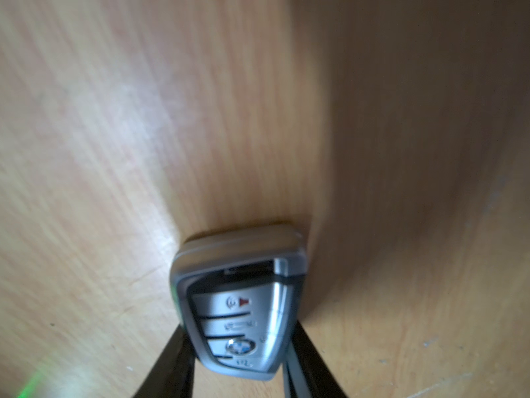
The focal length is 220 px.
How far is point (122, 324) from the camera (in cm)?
9.6
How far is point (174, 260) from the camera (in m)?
0.068
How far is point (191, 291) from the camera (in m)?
0.064
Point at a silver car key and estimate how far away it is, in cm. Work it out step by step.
Location: (236, 277)
Edges: (179, 316), (299, 298)
Size in the image = √((299 − 179)² + (316 − 298)²) = 121 px
True size ≈ 3.6 cm
Depth = focal length × true size ÷ size in the image = 220 × 3.6 ÷ 121 = 6.5 cm
